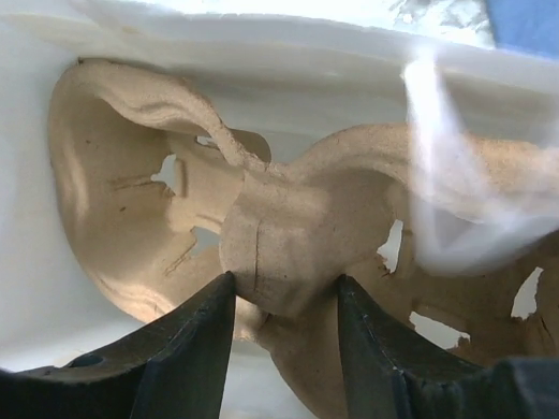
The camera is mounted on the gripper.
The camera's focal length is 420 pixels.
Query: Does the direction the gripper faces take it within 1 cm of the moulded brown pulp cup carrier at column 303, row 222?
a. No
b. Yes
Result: a.
